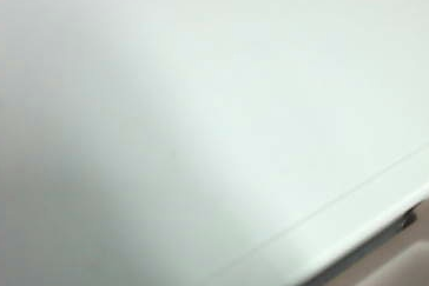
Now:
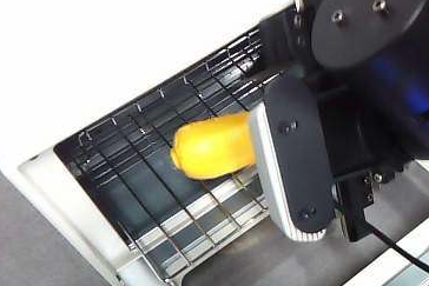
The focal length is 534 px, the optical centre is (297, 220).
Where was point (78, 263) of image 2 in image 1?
out of view
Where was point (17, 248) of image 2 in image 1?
out of view
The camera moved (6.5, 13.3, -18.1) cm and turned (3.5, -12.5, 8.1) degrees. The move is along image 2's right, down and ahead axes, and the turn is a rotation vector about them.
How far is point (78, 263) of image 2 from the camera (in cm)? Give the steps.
Same point in image 1: out of view, so can't triangulate
Estimated depth ≈ 47.6 cm
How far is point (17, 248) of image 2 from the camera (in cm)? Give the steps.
Same point in image 1: out of view, so can't triangulate
Estimated depth ≈ 48.5 cm
